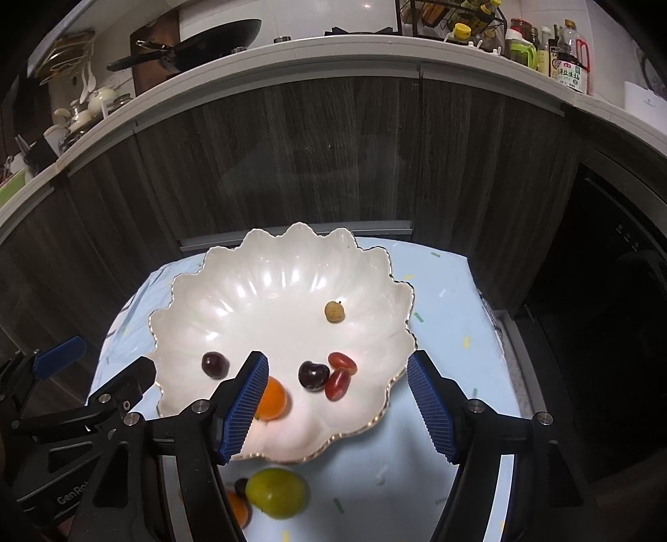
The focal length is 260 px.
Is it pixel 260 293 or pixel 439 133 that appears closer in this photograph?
pixel 260 293

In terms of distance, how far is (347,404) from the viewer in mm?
220

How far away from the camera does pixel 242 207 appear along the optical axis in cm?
51.9

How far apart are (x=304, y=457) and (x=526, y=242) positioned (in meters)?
0.716

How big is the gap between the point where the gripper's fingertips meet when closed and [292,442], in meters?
0.118

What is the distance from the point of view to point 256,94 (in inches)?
13.65

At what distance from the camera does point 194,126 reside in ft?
1.229

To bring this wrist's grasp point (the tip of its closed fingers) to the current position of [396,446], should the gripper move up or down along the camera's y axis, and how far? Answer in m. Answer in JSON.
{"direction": "down", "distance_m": 0.107}

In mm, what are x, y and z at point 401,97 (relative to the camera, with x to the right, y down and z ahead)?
(112, -332, 352)

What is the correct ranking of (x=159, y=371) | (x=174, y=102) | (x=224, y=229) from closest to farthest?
1. (x=159, y=371)
2. (x=174, y=102)
3. (x=224, y=229)

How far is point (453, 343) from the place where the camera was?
0.262 meters

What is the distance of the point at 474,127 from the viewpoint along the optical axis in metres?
0.373

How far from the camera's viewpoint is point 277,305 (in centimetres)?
32.5

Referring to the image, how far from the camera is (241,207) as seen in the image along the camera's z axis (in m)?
0.518

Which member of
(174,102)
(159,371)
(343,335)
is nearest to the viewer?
(159,371)

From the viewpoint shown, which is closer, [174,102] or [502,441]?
[502,441]

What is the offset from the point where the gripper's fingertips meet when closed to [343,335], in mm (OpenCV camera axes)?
(5, 18, 157)

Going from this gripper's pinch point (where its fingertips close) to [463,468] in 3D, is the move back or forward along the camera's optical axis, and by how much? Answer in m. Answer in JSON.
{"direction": "back", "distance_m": 0.080}

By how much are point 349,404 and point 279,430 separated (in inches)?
2.78

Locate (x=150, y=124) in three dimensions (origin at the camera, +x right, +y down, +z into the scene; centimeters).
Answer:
(-39.3, -34.1, 35.0)

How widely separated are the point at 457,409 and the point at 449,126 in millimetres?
491

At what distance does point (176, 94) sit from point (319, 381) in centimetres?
53.1

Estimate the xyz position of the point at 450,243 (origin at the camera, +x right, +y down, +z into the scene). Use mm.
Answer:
(275, -106, 580)

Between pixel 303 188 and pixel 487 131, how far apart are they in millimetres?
396

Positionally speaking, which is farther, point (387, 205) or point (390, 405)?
point (387, 205)

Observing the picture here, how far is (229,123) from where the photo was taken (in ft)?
1.253

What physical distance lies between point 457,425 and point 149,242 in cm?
77.7
